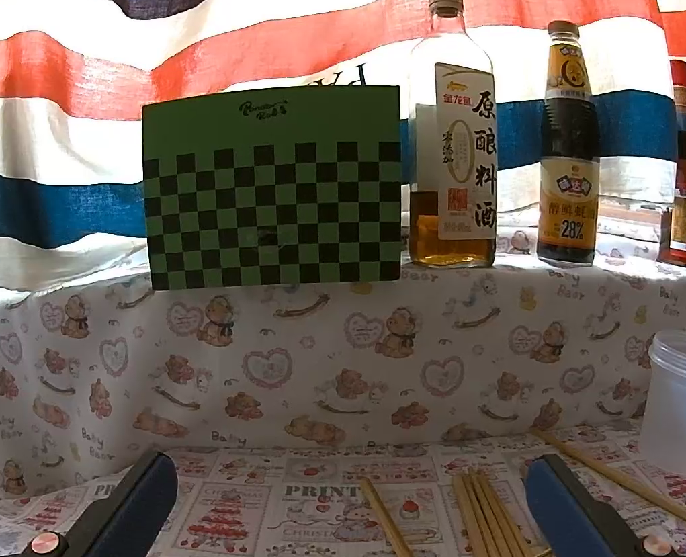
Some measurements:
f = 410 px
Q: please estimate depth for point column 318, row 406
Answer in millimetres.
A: ~306 mm
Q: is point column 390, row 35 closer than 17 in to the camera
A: yes
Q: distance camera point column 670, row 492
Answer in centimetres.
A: ~21.0 cm
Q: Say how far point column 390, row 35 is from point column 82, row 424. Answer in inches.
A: ~17.7 in
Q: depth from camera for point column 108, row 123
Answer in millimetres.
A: ~312 mm
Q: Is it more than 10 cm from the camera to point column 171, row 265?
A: yes
